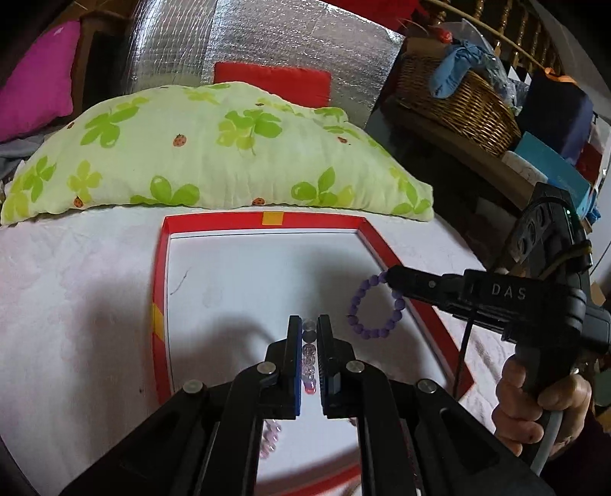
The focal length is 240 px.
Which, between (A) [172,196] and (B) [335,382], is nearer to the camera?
(B) [335,382]

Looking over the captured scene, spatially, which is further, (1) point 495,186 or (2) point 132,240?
(1) point 495,186

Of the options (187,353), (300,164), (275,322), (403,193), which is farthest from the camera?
(403,193)

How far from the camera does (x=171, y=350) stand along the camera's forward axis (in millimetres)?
152

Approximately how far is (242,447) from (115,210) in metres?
0.336

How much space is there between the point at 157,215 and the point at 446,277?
0.322 m

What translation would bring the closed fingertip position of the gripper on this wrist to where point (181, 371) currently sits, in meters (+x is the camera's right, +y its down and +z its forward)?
(-0.092, 0.047, 0.013)

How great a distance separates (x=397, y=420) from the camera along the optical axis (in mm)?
54

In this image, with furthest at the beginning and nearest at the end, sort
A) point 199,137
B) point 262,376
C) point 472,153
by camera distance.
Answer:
point 472,153, point 199,137, point 262,376

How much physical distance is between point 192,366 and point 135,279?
109 millimetres

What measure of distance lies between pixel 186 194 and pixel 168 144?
76mm

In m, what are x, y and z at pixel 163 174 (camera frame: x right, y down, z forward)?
(-0.181, -0.112, 0.246)

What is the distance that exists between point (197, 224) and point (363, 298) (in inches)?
8.05

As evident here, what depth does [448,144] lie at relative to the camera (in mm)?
549

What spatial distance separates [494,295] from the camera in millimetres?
92

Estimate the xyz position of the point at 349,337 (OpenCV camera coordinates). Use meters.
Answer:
(0.041, 0.071, 0.209)

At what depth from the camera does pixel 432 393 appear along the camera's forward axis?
6.3 centimetres

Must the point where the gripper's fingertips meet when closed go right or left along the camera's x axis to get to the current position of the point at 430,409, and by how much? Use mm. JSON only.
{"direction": "right", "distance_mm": 41}

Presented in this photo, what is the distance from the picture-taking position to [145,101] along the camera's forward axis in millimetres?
240

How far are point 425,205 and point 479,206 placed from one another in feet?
1.611

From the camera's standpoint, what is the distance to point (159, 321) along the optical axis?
14.9 centimetres

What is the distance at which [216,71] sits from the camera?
554 mm

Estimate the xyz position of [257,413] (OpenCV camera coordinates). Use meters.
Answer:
(-0.015, 0.049, 0.063)

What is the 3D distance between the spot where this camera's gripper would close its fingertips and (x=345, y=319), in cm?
10.3

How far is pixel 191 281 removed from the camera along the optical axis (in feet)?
0.663

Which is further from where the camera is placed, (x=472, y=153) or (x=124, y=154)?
(x=472, y=153)

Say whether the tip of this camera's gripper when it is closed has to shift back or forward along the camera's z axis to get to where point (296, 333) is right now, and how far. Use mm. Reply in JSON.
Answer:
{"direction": "back", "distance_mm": 18}
